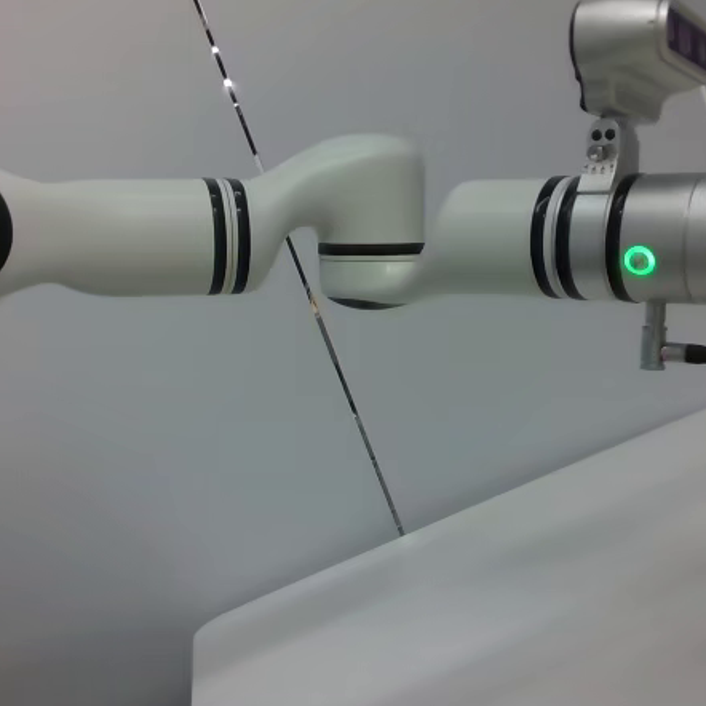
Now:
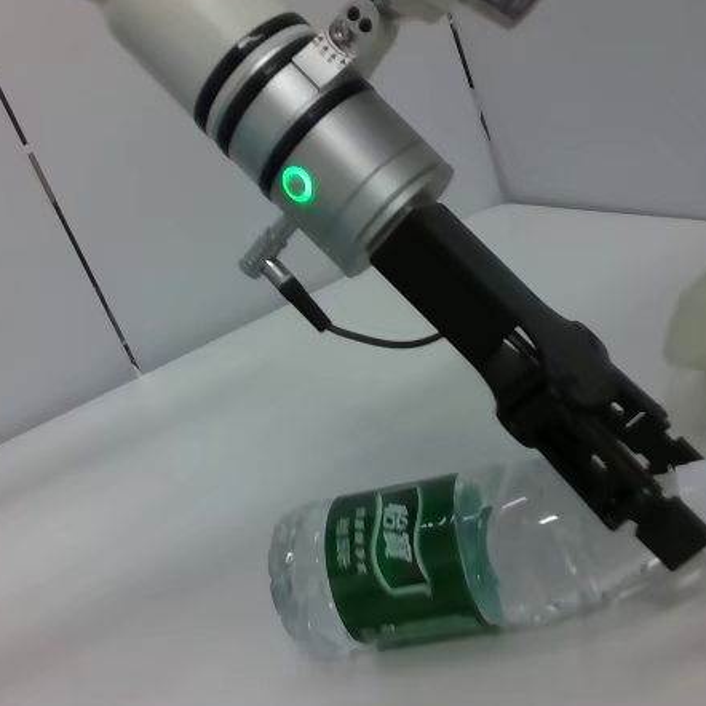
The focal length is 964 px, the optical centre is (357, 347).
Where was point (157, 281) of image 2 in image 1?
[425, 443]
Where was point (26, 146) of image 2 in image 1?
[314, 306]
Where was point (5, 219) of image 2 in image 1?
[291, 379]
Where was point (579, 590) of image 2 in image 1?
out of view
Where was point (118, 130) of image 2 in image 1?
hidden
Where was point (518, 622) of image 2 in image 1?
out of view
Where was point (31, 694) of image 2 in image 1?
out of view
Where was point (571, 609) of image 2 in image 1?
out of view
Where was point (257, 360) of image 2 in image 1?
[526, 531]
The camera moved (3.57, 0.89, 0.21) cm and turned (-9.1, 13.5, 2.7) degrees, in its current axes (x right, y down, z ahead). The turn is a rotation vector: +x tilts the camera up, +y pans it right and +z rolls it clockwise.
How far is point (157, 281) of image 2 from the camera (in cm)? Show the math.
Same point in image 1: (425, 443)
Lens distortion: small
With the camera's turn undone = (425, 443) rotated by (9.1, -13.5, -2.7) degrees = (197, 291)
Parallax in x = 197 - 157 = 40 px
Pixels from centre = 197 - 357 = -160 px
Depth = (focal length * move right - pixels from centre * move ahead) / parallax = (964 * 3.57 - (-160) * 0.21) / 40 = (3441.48 - (-33.6)) / 40 = 3475.08 / 40 = 86.9 cm
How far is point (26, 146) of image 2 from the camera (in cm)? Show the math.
Same point in image 1: (314, 306)
Lens distortion: small
With the camera's turn undone = (314, 306) rotated by (9.1, -13.5, -2.7) degrees = (70, 153)
Parallax in x = 70 - 26 = 44 px
Pixels from centre = 70 - 357 = -287 px
Depth = (focal length * move right - pixels from centre * move ahead) / parallax = (964 * 3.57 - (-287) * 0.21) / 44 = (3441.48 - (-60.27)) / 44 = 3501.75 / 44 = 79.6 cm
